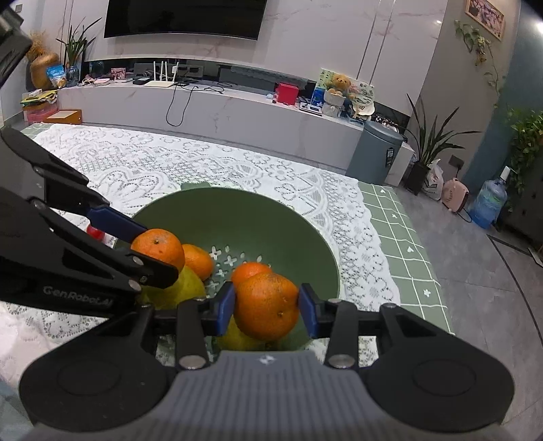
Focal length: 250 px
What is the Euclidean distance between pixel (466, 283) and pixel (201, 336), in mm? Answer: 1497 millimetres.
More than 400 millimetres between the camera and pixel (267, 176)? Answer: Yes.
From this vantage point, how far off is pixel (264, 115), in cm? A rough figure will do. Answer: 146 centimetres.
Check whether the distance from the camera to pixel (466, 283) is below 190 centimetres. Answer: Yes.
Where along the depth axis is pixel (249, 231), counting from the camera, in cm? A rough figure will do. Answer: 30 centimetres.
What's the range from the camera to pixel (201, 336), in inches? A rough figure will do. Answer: 3 inches.
